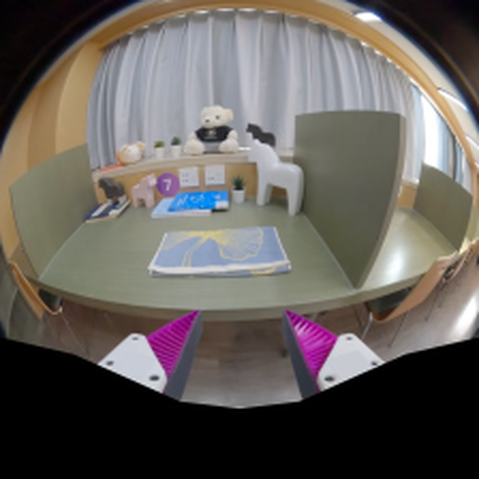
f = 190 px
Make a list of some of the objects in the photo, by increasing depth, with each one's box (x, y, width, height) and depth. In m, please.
- blue yellow placemat: [148, 227, 143, 49], 0.485 m
- white horse figurine: [248, 139, 56, 77], 0.663 m
- black horse figurine: [98, 177, 26, 26], 0.712 m
- blue book: [86, 201, 44, 21], 0.716 m
- pink animal figurine: [130, 173, 26, 34], 0.737 m
- blue book: [169, 190, 60, 22], 0.755 m
- white teddy bear: [184, 105, 56, 49], 0.765 m
- black horse figurine: [246, 124, 30, 24], 0.765 m
- small potted plant: [231, 175, 15, 28], 0.779 m
- small potted plant: [171, 137, 11, 21], 0.784 m
- white wall socket: [180, 167, 19, 21], 0.786 m
- white wall socket: [205, 165, 20, 21], 0.788 m
- purple round number sign: [156, 173, 24, 24], 0.803 m
- small potted plant: [154, 141, 11, 19], 0.815 m

